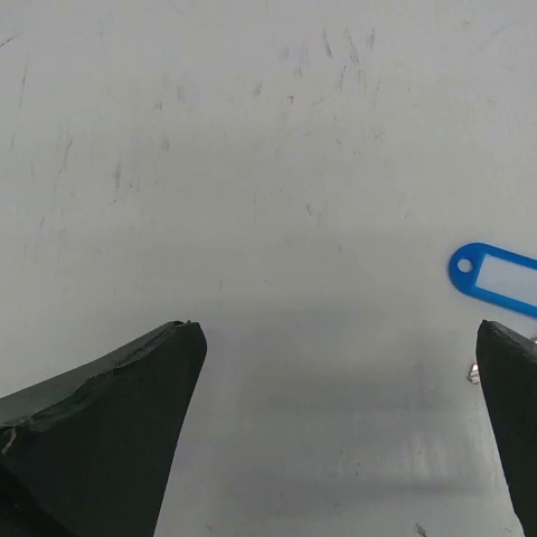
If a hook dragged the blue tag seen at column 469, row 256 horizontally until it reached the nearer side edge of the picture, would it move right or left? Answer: right
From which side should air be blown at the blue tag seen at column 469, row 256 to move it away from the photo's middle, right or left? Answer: left
